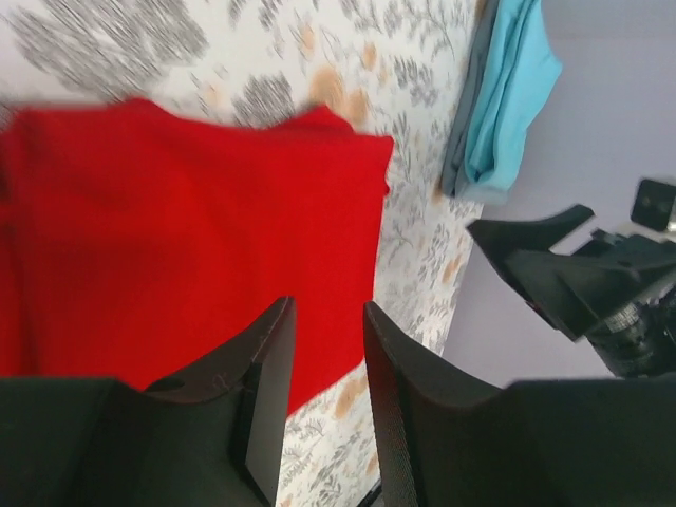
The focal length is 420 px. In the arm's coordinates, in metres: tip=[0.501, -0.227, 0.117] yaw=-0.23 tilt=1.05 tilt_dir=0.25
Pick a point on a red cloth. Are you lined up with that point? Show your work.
Red cloth: at (163, 226)
Where the gripper would land if lowered vertically: (173, 250)
Offset right in the image ≈ -0.003 m
Offset up in the image ≈ 0.013 m
Image right, in the arm's axes = (cos(yaw), sin(yaw)) = (cos(-0.23), sin(-0.23)) = (0.974, -0.228)
Image up, in the arm's axes = (-sin(yaw), cos(yaw)) = (0.228, 0.974)
Move = offset right × image right + offset up × image up = -0.003 × (0.974, -0.228) + 0.013 × (0.228, 0.974) = (0.000, 0.013) m
Target = tip + move = (0.501, -0.227) + (0.000, 0.013) = (0.501, -0.214) m
Distance to move = √(0.000² + 0.013²) = 0.013 m
Lined up (within 0.02 m)? 0.013 < 0.02, so yes
